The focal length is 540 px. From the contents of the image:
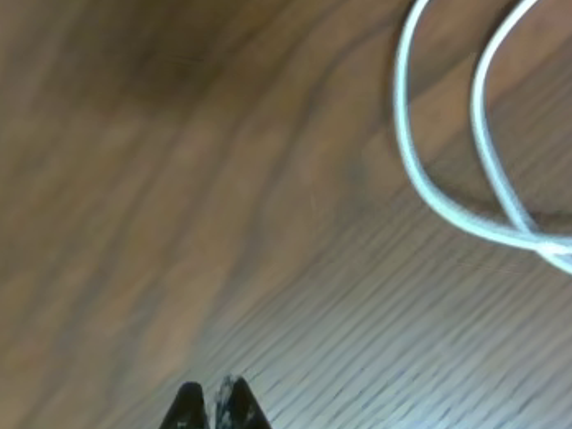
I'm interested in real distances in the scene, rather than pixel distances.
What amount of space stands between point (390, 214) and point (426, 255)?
0.059 feet

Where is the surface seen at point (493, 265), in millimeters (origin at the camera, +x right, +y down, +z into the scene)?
(66, 17, 183)

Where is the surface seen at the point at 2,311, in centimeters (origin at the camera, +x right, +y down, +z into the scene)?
(-10.6, 3.6, 18.4)

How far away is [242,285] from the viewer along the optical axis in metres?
0.184

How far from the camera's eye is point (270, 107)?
0.179 metres

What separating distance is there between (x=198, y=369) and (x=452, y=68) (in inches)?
5.12

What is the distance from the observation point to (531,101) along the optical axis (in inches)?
7.07

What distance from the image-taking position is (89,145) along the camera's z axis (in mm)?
180

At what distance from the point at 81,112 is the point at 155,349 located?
0.288ft

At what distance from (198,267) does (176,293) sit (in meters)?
0.012

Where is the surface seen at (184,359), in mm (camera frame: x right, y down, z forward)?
(-36, 52, 185)

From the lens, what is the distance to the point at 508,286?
18.4 cm

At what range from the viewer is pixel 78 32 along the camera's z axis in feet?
0.581

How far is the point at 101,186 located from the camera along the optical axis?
0.593ft

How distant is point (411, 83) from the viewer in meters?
0.179

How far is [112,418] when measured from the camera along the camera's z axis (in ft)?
0.613

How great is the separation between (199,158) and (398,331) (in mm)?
89

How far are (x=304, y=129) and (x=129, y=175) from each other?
0.062 m
